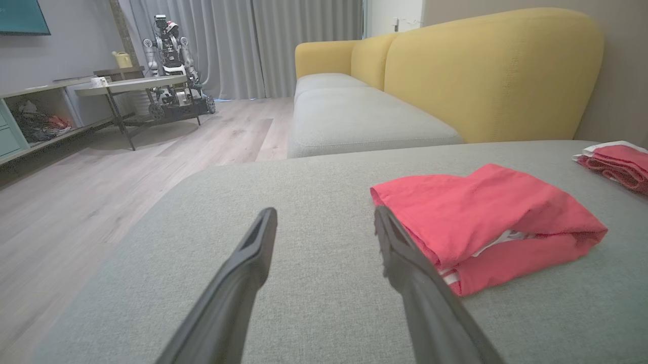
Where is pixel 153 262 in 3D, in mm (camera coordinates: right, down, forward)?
(-211, 111, 303)

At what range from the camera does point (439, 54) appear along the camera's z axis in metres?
0.962

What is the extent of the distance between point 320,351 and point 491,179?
0.288m

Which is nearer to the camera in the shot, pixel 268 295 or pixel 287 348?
pixel 287 348

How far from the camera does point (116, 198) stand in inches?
48.24

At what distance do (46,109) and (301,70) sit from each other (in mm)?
2218

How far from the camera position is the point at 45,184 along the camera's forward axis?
4.647 feet

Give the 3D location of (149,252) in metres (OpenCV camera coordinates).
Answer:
(-0.230, 0.105, 0.324)

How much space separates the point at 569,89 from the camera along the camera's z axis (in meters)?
0.661

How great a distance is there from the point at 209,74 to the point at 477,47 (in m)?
3.544

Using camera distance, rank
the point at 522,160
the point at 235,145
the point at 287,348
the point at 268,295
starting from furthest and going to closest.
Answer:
the point at 235,145 > the point at 522,160 > the point at 268,295 > the point at 287,348

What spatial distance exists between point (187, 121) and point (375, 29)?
7.422 feet

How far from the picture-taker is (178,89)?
2.583 m

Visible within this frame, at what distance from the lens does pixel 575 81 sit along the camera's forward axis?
651 mm

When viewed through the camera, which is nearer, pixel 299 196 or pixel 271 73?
pixel 299 196

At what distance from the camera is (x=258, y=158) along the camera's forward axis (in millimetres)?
1561

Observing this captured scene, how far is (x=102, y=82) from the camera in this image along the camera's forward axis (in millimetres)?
1642
